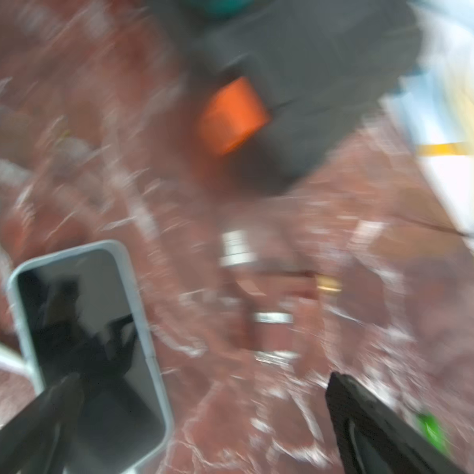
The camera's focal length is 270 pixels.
Only counting the approach direction, the black tool case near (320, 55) is forward of the fingertip plane by 0.207 meters.
To face the black tool case head-on, the hand should translate 0.102 meters to the right and 0.115 meters up.
